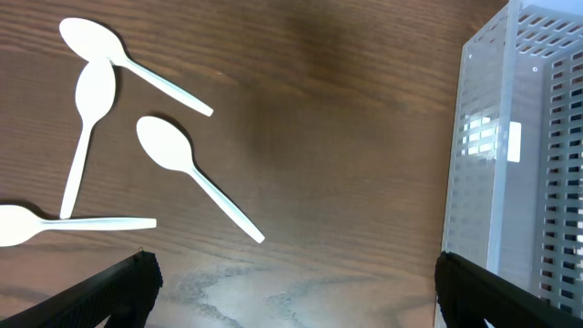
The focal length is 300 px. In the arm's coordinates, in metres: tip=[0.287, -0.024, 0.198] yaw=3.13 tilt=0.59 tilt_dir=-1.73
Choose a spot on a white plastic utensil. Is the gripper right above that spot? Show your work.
White plastic utensil: pixel (23, 224)
Where the gripper would land: (273, 222)
Error right in the picture ≈ -0.238 m
Error up in the picture ≈ -0.002 m
Picture right, in the arm's axes = (cos(yaw), sin(yaw)) = (cos(3.13), sin(3.13)) = (-1.000, 0.012)
Picture up, in the arm's axes = (-sin(yaw), cos(yaw)) = (-0.012, -1.000)
Move = error right · picture right + error up · picture up = -0.238 · (-1.000, 0.012) + (-0.002) · (-0.012, -1.000) = (0.238, -0.001) m
New position = tip + move = (0.287, -0.024) + (0.238, -0.001) = (0.525, -0.025) m
Distance to move = √(0.238² + (-0.001)²) = 0.238 m
Lined up (within 0.02 m)? 0.238 ≥ 0.02, so no
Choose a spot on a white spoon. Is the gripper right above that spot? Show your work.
White spoon: pixel (165, 142)
Where the gripper would land: (273, 222)
Error right in the picture ≈ -0.110 m
Error up in the picture ≈ 0.080 m
Picture right, in the arm's axes = (cos(yaw), sin(yaw)) = (cos(3.13), sin(3.13)) = (-1.000, 0.012)
Picture up, in the arm's axes = (-sin(yaw), cos(yaw)) = (-0.012, -1.000)
Move = error right · picture right + error up · picture up = -0.110 · (-1.000, 0.012) + 0.080 · (-0.012, -1.000) = (0.109, -0.081) m
New position = tip + move = (0.287, -0.024) + (0.109, -0.081) = (0.396, -0.105) m
Distance to move = √(0.109² + (-0.081)²) = 0.136 m
Lined up (within 0.02 m)? 0.136 ≥ 0.02, so no
